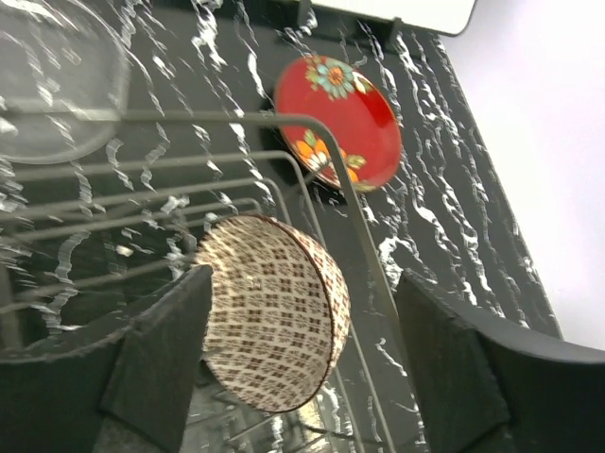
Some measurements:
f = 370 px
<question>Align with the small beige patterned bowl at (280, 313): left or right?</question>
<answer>left</answer>
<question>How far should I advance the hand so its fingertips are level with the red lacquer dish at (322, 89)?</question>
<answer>11.6 inches</answer>
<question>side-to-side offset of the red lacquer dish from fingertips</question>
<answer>0.8 inches to the right</answer>
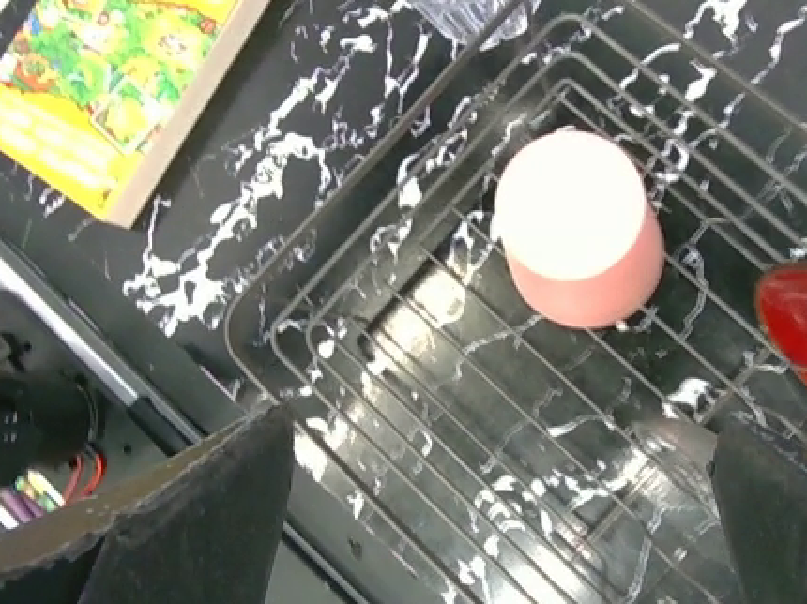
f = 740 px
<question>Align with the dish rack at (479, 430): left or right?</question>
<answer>left</answer>
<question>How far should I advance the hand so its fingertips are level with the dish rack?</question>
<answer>6.4 inches</answer>
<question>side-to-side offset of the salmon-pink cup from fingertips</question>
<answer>1.2 inches to the right</answer>
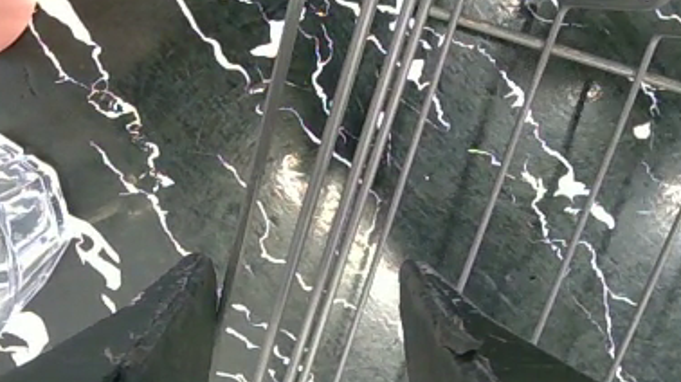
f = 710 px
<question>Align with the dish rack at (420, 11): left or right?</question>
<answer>right</answer>
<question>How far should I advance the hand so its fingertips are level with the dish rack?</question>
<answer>4.7 inches</answer>
